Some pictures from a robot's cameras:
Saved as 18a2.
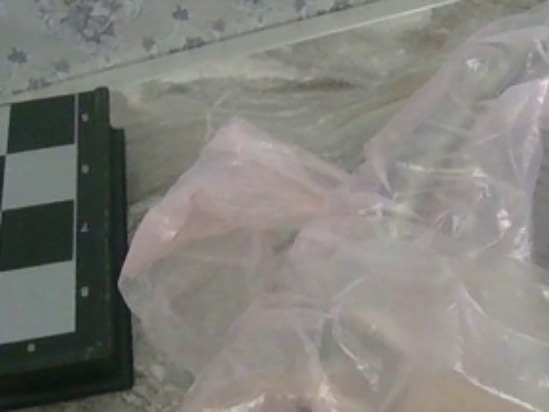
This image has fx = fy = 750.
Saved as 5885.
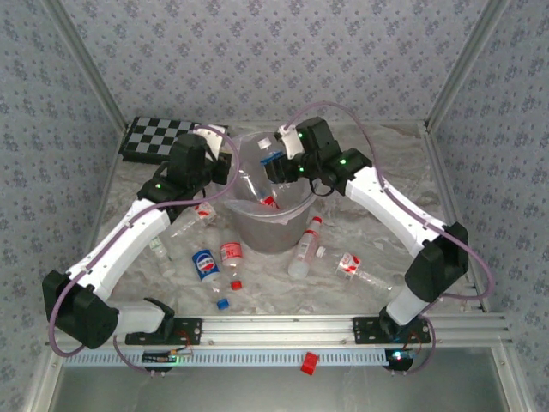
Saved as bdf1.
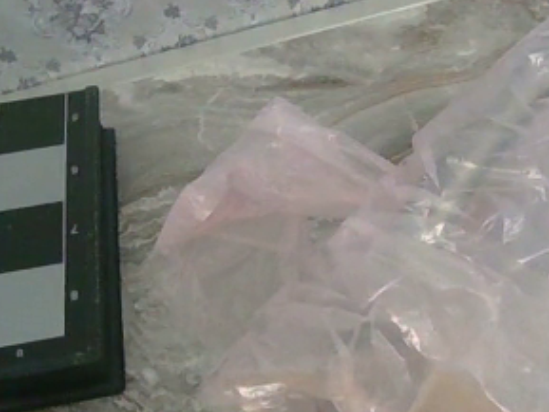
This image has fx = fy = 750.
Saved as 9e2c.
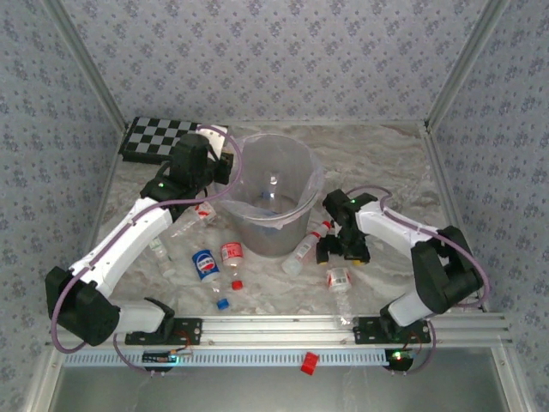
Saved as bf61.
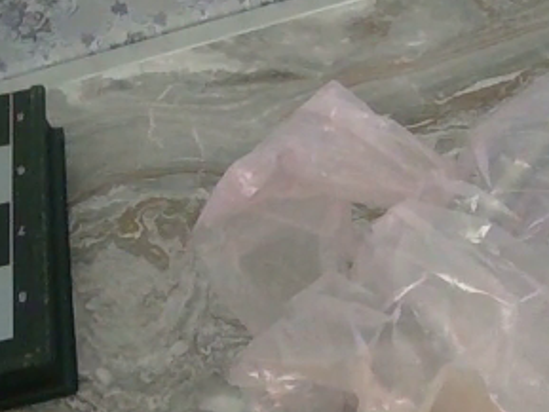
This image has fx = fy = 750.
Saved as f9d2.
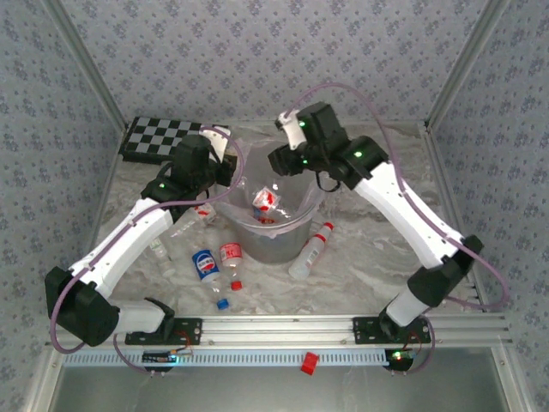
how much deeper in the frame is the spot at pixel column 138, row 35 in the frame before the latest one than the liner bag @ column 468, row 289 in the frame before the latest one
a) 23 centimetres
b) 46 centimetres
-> b)
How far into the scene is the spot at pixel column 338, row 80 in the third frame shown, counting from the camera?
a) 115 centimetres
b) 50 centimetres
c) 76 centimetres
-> b)
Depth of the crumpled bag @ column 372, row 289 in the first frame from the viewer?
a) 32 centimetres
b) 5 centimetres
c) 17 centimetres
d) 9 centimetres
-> d)
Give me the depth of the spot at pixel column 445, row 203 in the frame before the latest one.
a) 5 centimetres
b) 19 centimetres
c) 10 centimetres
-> c)
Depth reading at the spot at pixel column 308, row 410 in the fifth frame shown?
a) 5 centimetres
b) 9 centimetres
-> b)
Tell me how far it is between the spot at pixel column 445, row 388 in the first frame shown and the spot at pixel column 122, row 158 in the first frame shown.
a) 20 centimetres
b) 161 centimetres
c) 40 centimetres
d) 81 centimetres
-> c)
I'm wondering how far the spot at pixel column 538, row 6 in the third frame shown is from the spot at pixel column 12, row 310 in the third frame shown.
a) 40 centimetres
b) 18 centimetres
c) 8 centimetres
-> a)
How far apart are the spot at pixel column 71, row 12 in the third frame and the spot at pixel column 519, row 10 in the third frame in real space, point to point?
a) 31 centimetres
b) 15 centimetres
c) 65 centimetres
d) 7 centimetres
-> a)
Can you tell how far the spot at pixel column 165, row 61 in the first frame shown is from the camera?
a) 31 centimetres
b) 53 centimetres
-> b)
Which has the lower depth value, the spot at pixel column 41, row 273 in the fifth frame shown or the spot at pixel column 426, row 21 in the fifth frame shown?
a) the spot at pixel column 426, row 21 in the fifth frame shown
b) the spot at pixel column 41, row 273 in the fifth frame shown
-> b)
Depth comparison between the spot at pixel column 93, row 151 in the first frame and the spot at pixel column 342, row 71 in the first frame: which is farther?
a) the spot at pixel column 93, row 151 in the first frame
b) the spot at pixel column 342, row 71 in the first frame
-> b)
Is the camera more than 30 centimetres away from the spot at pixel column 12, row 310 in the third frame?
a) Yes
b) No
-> a)
